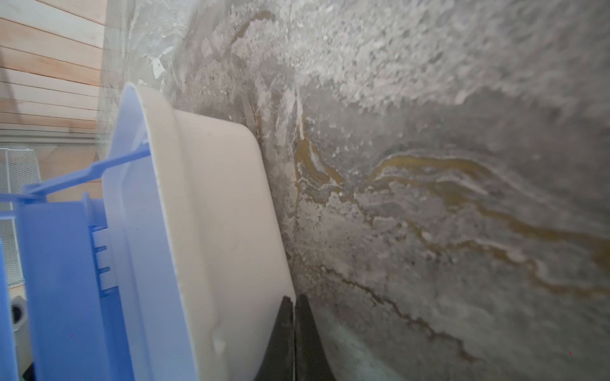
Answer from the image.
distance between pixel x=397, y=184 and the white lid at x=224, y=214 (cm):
6.8
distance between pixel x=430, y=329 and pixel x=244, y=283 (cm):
6.9
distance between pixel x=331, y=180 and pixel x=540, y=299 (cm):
6.6
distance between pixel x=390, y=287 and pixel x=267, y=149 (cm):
8.4
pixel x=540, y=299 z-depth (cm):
5.3
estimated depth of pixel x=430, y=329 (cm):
7.1
